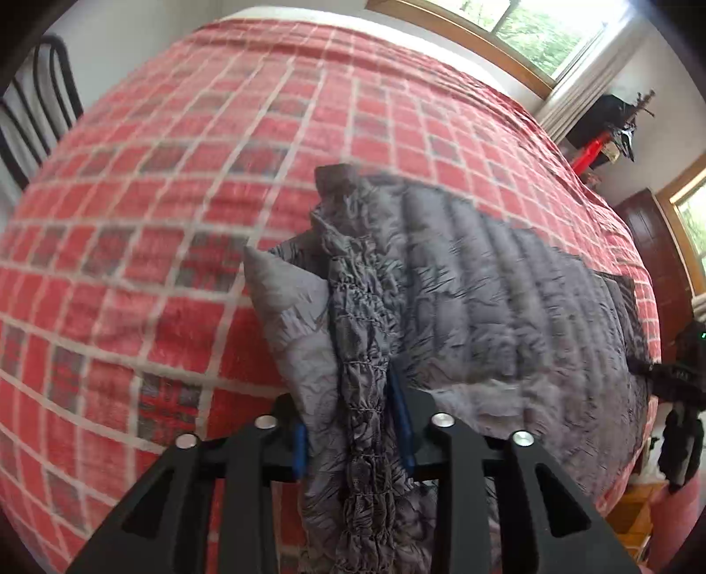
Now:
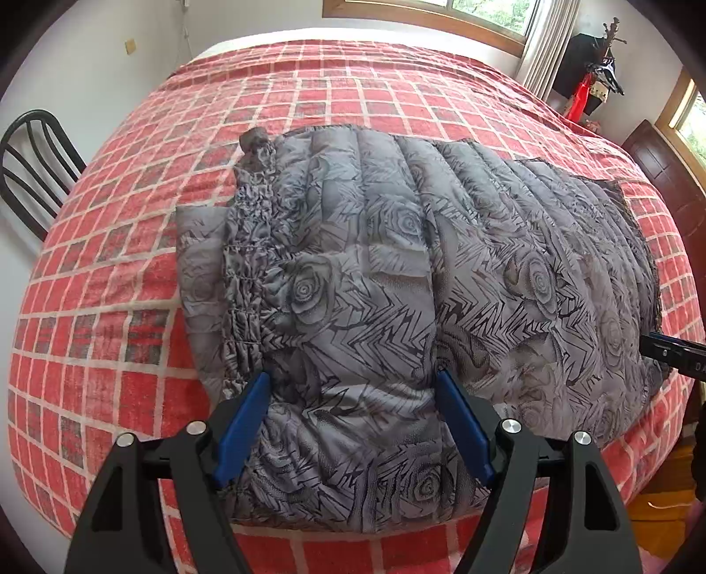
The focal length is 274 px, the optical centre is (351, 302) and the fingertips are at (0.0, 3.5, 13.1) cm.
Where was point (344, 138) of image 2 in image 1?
[440, 214]
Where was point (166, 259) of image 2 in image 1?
[191, 308]
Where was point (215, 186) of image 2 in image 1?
[259, 209]
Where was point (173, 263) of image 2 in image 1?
[205, 322]
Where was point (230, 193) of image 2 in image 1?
[282, 230]
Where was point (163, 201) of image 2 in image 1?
[182, 207]
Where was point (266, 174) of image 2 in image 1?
[365, 247]
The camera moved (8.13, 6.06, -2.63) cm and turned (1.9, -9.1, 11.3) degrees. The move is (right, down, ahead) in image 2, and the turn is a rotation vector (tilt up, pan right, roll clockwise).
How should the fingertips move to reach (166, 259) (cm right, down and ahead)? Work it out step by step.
Match in image 1: (191, 308)
Lens distortion: too large to triangulate
Estimated depth ≈ 18.4 cm
Right of the camera ≈ -15.1 cm
Down from the camera ≈ -3.5 cm
From the fingertips = (right, down, depth) − fingertips = (-15.1, -3.5, 18.4) − (0.0, 3.5, 13.1) = (-15.1, -7.0, 5.3) cm
If I closed now, would that point be between the fingertips? no
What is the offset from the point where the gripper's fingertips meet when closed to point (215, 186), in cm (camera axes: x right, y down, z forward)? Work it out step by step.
Match in image 1: (259, 209)
Lens distortion: too large to triangulate
Estimated depth ≈ 22.0 cm
Right of the camera ≈ -13.0 cm
Down from the camera ≈ -10.9 cm
From the fingertips = (right, down, depth) − fingertips = (-13.0, -10.9, 22.0) − (0.0, 3.5, 13.1) = (-13.0, -14.4, 8.9) cm
If I closed now, would that point be between the fingertips? no
